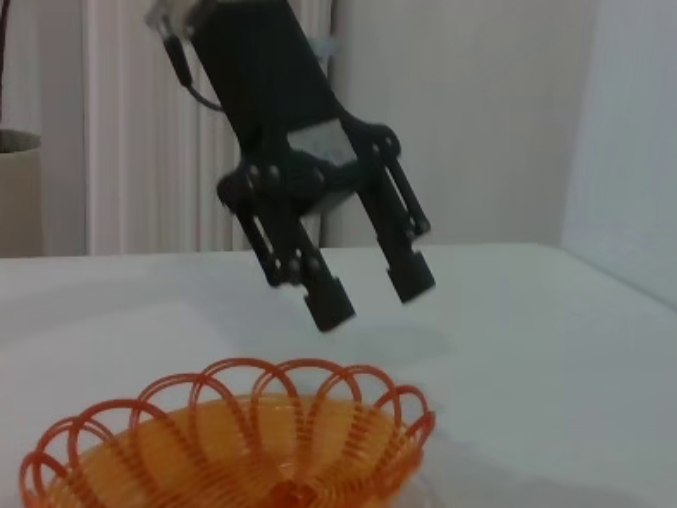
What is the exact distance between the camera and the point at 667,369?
2.019ft

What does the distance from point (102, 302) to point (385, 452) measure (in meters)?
0.310

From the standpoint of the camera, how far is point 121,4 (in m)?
1.753

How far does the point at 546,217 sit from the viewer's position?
117.1 cm

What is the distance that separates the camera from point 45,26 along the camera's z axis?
186.2 centimetres

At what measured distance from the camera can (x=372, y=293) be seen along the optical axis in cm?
72.8

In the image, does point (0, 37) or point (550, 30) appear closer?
point (550, 30)

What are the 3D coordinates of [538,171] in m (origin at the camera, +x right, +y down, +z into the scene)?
(0.228, -0.094, 1.193)

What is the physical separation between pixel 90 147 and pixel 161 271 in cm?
112.0

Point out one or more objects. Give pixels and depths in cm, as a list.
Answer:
- basket [224,484]: 42.9 cm

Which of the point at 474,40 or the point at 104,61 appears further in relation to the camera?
the point at 104,61

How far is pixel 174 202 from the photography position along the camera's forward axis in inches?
74.62

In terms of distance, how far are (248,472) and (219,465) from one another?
13mm

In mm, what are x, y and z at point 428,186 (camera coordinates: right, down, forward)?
(130, -97, 1514)

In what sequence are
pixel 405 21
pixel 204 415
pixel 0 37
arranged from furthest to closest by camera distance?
pixel 0 37 → pixel 405 21 → pixel 204 415

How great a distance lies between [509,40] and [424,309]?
0.654 metres

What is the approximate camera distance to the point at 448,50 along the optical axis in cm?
144.0

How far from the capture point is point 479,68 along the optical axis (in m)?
1.342
